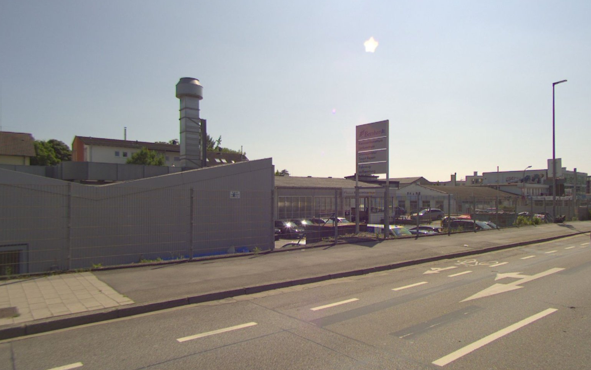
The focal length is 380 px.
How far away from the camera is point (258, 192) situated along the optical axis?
16.2 m

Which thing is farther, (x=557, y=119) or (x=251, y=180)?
(x=557, y=119)

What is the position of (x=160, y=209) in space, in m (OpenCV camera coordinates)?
(-4.77, 0.84, 13.62)

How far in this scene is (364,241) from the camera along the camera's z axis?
1270cm

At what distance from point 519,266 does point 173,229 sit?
11009 mm

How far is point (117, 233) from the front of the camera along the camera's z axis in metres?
12.7

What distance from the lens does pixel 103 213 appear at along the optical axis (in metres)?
12.5

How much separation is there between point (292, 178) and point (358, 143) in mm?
35093

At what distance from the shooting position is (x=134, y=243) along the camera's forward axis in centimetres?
1299

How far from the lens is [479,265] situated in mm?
9402

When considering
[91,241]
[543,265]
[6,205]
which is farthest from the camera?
[91,241]

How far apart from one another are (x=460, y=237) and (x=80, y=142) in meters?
67.2

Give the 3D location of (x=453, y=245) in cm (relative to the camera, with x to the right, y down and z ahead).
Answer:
(534, 195, 1259)

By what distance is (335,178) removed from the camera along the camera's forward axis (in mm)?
58448

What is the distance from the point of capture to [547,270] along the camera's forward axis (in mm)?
8293

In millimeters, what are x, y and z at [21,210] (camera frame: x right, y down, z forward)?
(-7862, 700, 11142)

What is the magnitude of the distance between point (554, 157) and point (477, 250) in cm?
1819

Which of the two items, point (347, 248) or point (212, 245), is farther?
point (212, 245)

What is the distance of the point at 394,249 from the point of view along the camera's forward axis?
444 inches

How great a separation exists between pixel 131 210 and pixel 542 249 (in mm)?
13845

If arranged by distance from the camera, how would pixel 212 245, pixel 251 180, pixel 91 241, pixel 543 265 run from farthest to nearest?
1. pixel 251 180
2. pixel 212 245
3. pixel 91 241
4. pixel 543 265

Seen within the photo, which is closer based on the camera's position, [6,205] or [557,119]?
[6,205]

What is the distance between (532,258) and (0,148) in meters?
66.9
